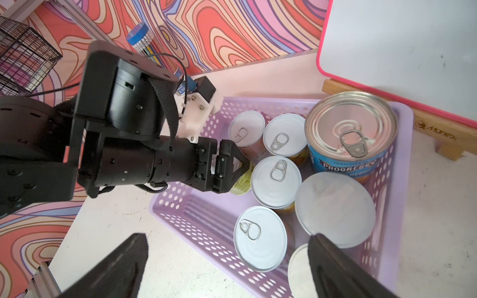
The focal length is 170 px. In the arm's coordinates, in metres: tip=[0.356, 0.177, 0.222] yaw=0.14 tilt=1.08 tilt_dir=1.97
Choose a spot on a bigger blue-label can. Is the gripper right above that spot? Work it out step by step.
Bigger blue-label can: pixel (351, 134)
Spot straight below the gripper: (281, 253)
Gap right in the image ≈ 0.103 m
Gap up in the image ≈ 0.107 m
Image right, in the arm's axes = (cos(yaw), sin(yaw)) = (cos(0.14), sin(0.14)) = (0.990, 0.140)
Image up, in the arm's axes = (-sin(yaw), cos(yaw)) = (-0.140, 0.990)
Move = gap right × image right + gap up × image up = 0.103 × (0.990, 0.140) + 0.107 × (-0.140, 0.990) = (0.087, 0.120) m
New position = tip + move = (0.356, 0.177) + (0.087, 0.120) = (0.443, 0.297) m
Length of the move = √(0.087² + 0.120²) = 0.148 m
Lined up (within 0.02 m)? 0.148 ≥ 0.02, so no
